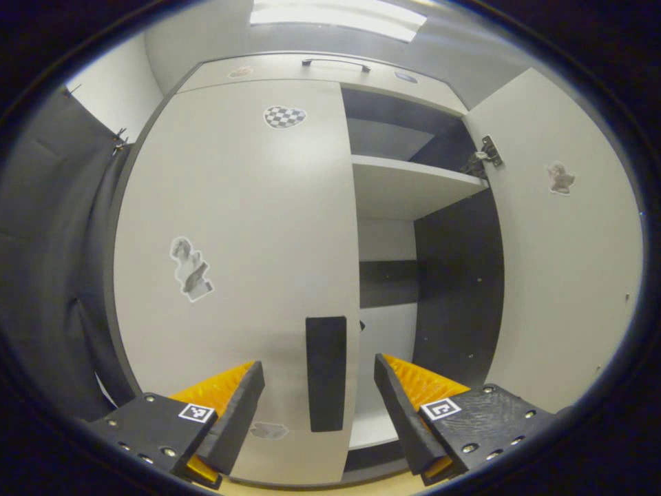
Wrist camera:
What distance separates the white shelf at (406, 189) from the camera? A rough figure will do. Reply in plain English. The white shelf at (406, 189) is at a depth of 30 centimeters.
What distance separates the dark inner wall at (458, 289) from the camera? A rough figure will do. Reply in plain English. The dark inner wall at (458, 289) is at a depth of 36 centimeters.
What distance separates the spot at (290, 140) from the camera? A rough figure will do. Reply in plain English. The spot at (290, 140) is at a depth of 20 centimeters.
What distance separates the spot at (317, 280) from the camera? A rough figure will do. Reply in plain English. The spot at (317, 280) is at a depth of 18 centimeters.
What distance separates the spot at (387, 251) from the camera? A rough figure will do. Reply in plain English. The spot at (387, 251) is at a depth of 48 centimeters.
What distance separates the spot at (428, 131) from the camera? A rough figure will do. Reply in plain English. The spot at (428, 131) is at a depth of 35 centimeters.
